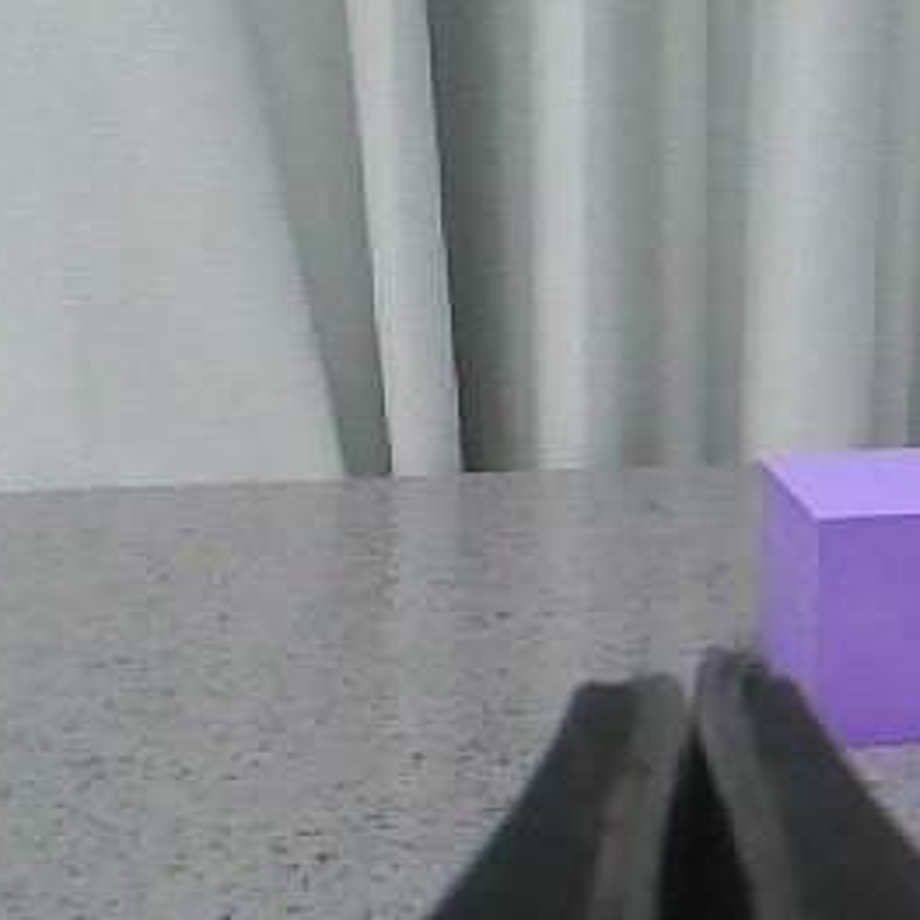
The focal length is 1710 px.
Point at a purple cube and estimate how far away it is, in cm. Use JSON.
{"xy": [907, 557], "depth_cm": 41.6}
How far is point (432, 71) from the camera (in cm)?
66.2
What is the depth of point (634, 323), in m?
0.704
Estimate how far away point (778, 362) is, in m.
0.696
